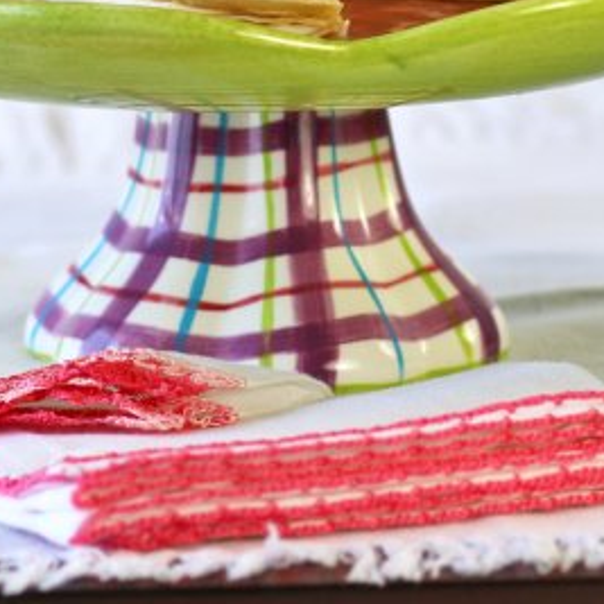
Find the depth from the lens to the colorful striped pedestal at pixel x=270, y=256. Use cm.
98.7cm.
